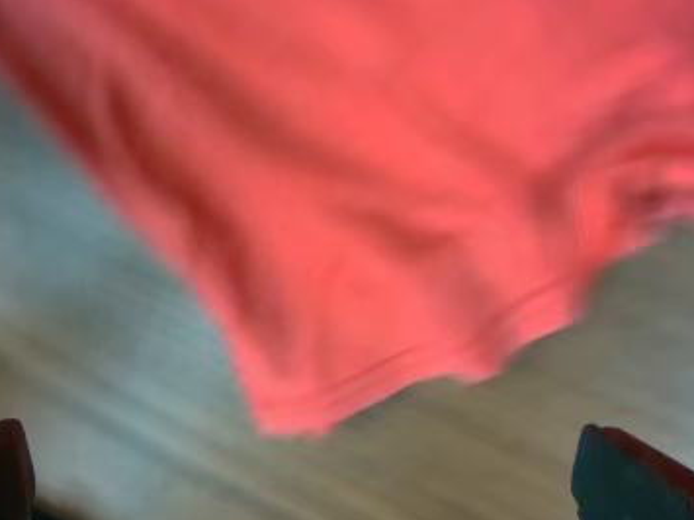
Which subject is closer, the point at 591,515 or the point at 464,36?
the point at 591,515

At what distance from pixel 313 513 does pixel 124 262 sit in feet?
0.493

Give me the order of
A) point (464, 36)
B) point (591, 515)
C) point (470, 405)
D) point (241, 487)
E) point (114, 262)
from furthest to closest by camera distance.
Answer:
1. point (241, 487)
2. point (114, 262)
3. point (470, 405)
4. point (464, 36)
5. point (591, 515)

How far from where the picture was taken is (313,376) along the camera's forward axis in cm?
27.8

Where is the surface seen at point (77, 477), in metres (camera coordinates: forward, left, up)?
(0.369, 0.157, -0.127)

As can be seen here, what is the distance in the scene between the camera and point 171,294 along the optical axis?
0.291 meters

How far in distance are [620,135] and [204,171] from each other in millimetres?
156

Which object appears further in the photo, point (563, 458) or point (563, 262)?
point (563, 458)

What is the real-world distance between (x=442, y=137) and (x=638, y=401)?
118mm

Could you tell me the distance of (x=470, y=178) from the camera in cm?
22.4

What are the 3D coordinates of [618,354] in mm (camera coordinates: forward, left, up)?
(231, -96, -33)

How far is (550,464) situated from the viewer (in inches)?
10.13

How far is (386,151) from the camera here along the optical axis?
230 mm

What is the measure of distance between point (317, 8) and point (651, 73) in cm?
11.0

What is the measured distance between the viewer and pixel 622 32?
191mm

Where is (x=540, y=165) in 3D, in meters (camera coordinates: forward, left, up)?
(0.215, -0.065, 0.032)

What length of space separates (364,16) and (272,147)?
0.061 meters

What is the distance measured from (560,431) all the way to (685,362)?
5.3 cm

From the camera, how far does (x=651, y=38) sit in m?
0.190

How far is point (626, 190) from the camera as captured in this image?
20.9cm

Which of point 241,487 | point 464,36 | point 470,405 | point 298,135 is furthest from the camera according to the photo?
point 241,487

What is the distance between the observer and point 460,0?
202 millimetres

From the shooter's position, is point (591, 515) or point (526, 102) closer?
point (591, 515)
